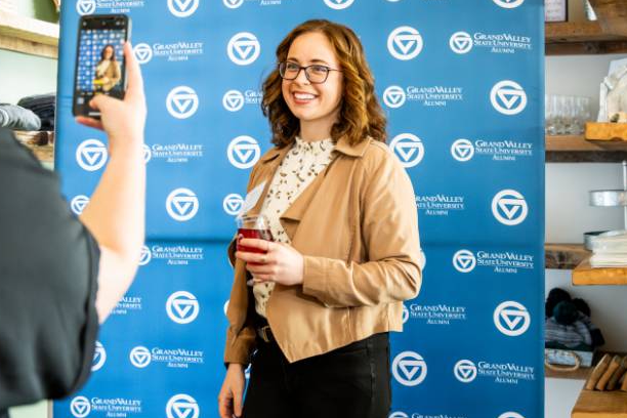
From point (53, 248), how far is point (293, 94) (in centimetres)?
116

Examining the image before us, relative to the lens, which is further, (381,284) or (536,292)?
(536,292)

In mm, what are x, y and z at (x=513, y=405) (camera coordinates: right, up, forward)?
(589, -577, 2310)

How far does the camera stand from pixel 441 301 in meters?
2.38

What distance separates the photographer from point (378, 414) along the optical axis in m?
1.72

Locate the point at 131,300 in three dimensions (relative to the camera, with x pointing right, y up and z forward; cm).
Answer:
(-59, -30, 267)

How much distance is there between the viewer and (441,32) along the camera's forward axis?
2.37m

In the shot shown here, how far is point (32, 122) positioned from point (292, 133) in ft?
4.56

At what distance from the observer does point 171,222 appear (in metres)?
2.63

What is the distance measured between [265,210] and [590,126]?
1.01m

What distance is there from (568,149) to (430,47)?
2.79 ft

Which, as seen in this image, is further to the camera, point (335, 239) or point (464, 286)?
point (464, 286)

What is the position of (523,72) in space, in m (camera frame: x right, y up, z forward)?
(0.62, 0.40, 2.29)

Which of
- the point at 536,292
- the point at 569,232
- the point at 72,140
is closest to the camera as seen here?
the point at 536,292

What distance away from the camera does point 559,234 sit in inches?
130

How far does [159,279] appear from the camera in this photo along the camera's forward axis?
2.64 meters

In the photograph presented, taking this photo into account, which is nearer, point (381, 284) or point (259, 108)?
point (381, 284)

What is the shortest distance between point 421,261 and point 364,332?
20 cm

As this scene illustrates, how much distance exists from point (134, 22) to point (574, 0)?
5.77 ft

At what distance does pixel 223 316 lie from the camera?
8.49 ft

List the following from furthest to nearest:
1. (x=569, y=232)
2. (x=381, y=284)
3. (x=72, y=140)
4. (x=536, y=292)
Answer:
(x=569, y=232)
(x=72, y=140)
(x=536, y=292)
(x=381, y=284)

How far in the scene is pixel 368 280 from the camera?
168 centimetres

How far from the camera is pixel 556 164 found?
3.27 metres
